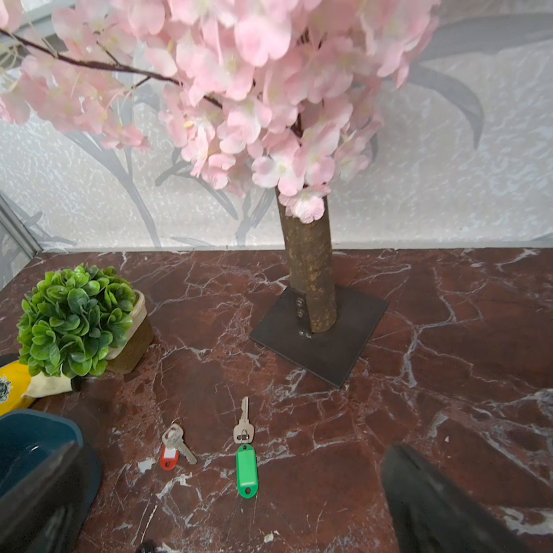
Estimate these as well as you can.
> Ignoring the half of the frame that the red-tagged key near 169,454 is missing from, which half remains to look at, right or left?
left
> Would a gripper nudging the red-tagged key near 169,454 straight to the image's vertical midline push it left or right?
right
